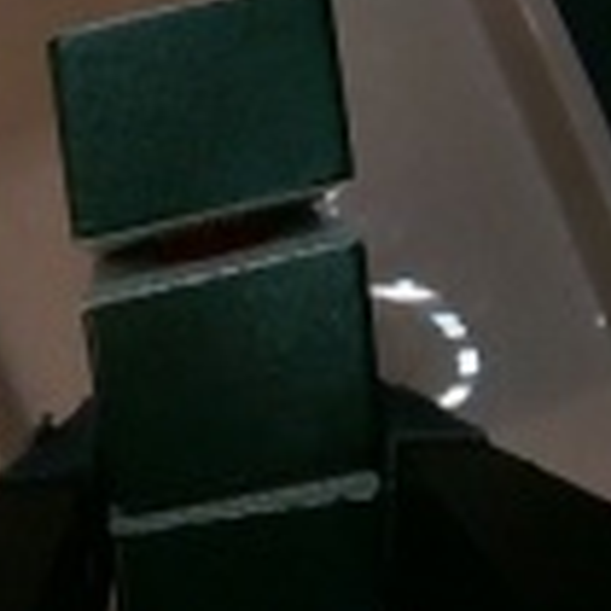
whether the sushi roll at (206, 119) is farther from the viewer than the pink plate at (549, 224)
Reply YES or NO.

NO.

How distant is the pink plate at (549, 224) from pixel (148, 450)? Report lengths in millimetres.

Estimated: 156 mm.

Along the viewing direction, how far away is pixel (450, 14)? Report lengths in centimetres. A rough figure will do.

Pixel (450, 14) sits about 23 cm away.

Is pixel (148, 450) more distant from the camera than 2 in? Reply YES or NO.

YES.

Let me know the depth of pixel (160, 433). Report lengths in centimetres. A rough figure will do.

Roughly 10 cm from the viewpoint.

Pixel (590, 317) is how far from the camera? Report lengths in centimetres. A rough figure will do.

Estimated at 24 cm.

